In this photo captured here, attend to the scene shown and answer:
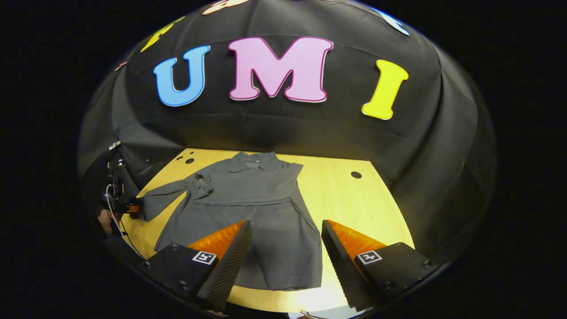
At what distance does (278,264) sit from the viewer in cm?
26.1

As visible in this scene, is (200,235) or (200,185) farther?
(200,185)

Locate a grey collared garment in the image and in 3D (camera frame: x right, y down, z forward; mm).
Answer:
(248, 208), at (-114, 162, 418)

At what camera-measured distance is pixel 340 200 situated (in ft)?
1.531

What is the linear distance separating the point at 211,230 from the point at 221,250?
13.05 inches

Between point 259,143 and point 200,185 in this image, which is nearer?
point 200,185

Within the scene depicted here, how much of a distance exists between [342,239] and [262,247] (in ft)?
0.945

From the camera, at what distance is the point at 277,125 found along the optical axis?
0.581 metres

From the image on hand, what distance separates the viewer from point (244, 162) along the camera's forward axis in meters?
0.650

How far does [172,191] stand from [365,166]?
3.024 feet

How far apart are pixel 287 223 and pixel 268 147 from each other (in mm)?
442

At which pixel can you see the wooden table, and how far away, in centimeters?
[350,199], 46.9 centimeters

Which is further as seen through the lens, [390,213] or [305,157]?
[305,157]

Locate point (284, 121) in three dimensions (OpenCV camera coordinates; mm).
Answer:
(-1, -193, 559)

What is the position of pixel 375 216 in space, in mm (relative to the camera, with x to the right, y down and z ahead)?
(315, 210, 388)

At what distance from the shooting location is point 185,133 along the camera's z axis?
0.642 m

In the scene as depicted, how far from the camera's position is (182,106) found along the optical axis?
491mm

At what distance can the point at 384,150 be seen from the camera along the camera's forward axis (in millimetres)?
612

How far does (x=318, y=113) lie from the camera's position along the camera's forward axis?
1.676ft
